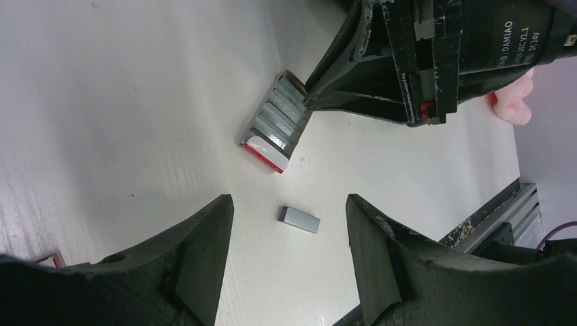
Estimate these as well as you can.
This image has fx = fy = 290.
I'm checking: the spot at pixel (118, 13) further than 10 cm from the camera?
yes
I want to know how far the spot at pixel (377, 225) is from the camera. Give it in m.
Roughly 0.100 m.
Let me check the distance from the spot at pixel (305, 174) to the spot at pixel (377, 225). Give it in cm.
That's roughly 15.3 cm.
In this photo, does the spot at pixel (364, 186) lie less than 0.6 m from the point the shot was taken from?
yes
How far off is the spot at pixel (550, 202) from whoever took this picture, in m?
Close to 0.635 m.
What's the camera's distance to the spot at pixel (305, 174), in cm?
Roughly 25.1 cm from the viewpoint.
